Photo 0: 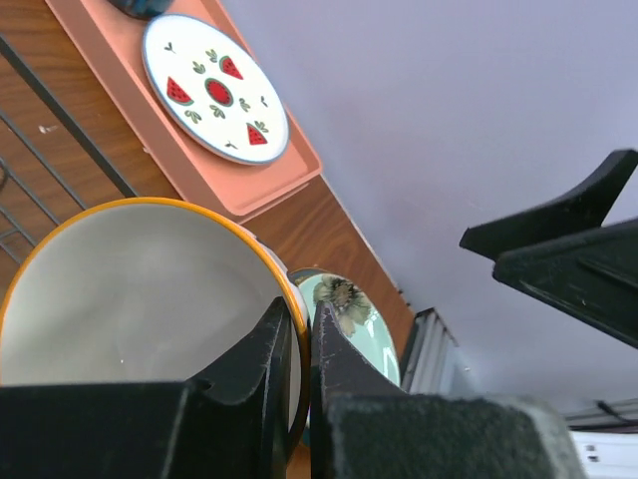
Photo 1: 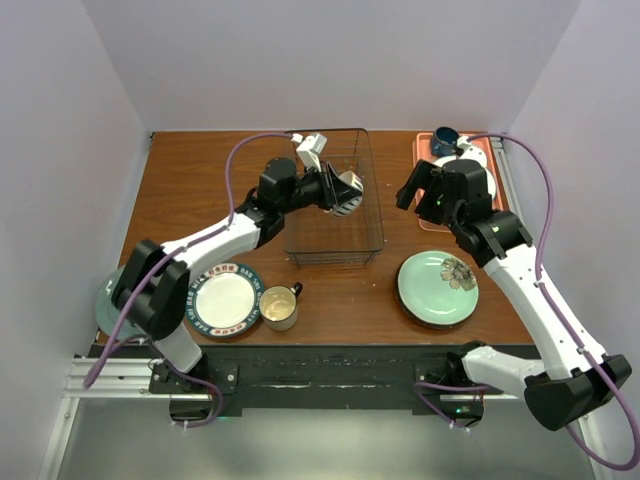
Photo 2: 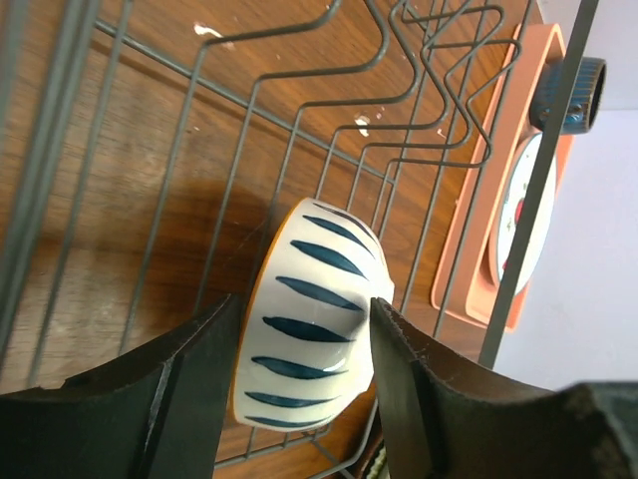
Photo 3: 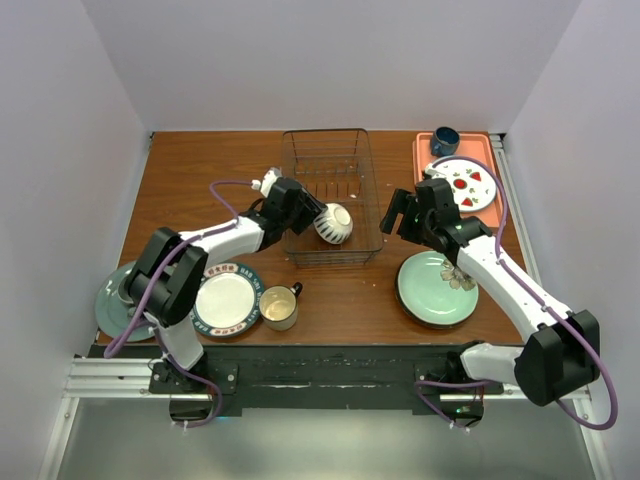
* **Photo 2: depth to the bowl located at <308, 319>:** 13.8 centimeters
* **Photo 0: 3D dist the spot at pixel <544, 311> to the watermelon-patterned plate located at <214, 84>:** 62.9 centimeters
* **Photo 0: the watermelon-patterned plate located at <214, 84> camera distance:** 48.1 centimeters
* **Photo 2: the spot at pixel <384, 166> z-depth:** 31.0 centimeters
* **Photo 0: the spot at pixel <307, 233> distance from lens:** 55.2 centimeters
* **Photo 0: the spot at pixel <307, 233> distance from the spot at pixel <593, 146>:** 41.0 centimeters
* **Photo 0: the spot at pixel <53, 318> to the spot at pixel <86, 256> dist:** 2.7 centimeters
